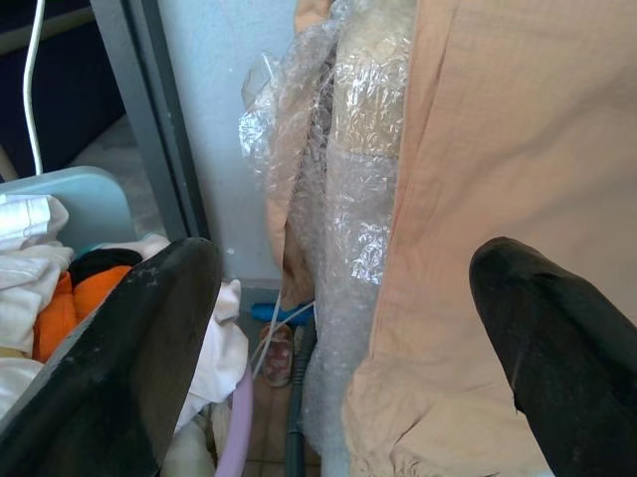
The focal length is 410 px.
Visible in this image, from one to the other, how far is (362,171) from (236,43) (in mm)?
610

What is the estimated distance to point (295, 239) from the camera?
0.274 metres

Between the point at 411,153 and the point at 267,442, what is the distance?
0.862m

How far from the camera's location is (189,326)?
0.267 ft

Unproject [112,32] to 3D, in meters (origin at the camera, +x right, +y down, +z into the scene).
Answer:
(-0.327, -0.316, 0.627)

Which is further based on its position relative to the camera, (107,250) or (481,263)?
(107,250)

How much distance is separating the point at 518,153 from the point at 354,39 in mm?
82

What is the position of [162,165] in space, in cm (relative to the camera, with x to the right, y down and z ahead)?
(-31.2, -13.6, 78.5)

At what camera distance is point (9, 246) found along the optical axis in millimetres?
328

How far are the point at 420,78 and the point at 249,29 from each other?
611mm

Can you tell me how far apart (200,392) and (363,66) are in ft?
0.810

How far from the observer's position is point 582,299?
0.225ft

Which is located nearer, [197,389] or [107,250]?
[197,389]

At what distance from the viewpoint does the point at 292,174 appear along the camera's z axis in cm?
21.2

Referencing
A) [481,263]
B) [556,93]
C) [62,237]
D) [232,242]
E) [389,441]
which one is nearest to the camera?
[481,263]

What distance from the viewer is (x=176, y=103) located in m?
0.748

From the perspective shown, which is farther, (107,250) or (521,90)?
(107,250)

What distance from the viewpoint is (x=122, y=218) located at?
443mm

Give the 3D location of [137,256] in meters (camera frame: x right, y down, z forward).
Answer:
(-0.165, 0.019, 0.359)

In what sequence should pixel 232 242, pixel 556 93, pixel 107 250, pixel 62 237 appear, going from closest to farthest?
pixel 556 93
pixel 107 250
pixel 62 237
pixel 232 242

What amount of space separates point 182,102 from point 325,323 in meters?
0.637

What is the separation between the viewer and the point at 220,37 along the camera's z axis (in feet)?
2.249

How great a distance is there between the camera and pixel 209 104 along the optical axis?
2.508 feet
